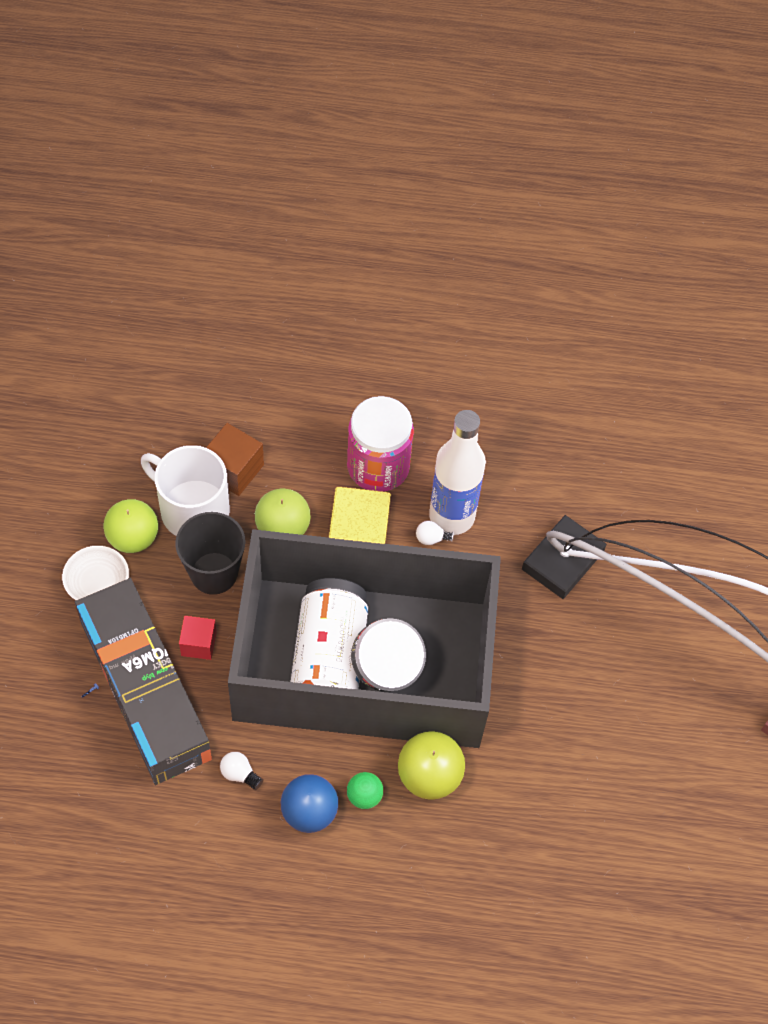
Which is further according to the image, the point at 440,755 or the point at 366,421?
the point at 366,421

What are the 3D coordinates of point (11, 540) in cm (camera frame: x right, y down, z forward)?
(-47.4, 3.6, 204.7)

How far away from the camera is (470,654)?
6.541 ft

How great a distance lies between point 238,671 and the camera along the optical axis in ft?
6.074

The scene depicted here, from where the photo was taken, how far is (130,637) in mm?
1916

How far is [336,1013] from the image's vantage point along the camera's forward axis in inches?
70.21

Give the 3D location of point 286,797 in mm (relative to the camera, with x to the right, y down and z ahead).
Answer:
(-112, 327, 1844)

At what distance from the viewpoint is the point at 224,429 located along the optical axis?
6.800ft

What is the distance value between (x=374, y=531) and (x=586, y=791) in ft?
1.368

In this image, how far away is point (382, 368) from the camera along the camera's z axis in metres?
2.195

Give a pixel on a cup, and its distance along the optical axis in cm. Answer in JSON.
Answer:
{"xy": [211, 551], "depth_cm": 204.2}

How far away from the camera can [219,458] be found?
2016mm

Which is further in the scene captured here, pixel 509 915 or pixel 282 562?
pixel 282 562

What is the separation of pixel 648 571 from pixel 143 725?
671mm

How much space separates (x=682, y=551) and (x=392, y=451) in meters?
0.400

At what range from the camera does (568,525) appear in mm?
2061

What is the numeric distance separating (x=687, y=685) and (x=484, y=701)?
11.82 inches

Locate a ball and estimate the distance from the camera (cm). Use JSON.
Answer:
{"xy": [364, 790], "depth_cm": 186.4}
